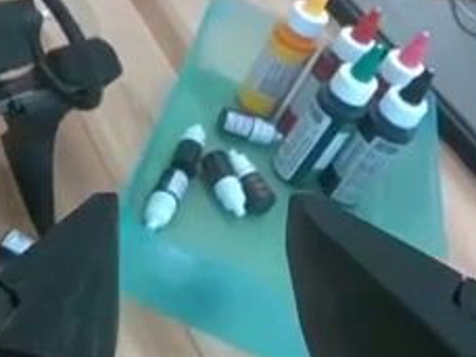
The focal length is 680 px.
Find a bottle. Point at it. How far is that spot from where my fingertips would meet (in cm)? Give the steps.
Where the fingertips would meet: at (204, 218), depth ≈ 10.9 cm
Bottle: at (320, 130), depth ≈ 45.4 cm
Ahead = object depth - fingertip depth = 45.4 - 10.9 = 34.5 cm
Right of the fingertips ≈ 11.1 cm
Down from the fingertips ≈ 0.0 cm
Straight-line distance = √(ahead² + right² + down²) = √(34.5² + 11.1² + 0.0²) = 36.2 cm
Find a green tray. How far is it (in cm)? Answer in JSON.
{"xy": [205, 272], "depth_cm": 34.1}
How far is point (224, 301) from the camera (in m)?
0.352
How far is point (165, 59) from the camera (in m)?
0.555
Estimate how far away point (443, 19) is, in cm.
286.8
